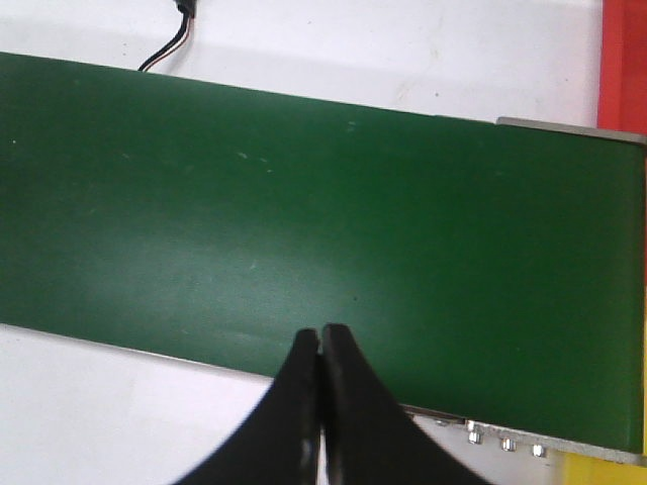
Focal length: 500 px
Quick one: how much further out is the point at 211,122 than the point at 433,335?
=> about 3.9cm
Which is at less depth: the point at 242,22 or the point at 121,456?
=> the point at 121,456
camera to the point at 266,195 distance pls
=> about 25.8cm
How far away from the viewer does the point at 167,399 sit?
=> about 29.7cm
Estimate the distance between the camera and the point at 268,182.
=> about 26.0cm
